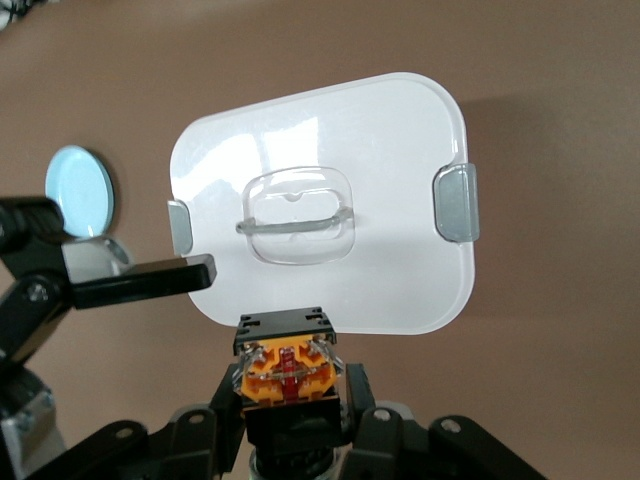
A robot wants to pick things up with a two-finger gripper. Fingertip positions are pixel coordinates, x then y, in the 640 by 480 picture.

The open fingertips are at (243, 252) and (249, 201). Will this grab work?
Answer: Yes

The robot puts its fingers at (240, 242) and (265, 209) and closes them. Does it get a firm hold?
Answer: Yes

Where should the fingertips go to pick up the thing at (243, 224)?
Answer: [[234, 209], [276, 244]]

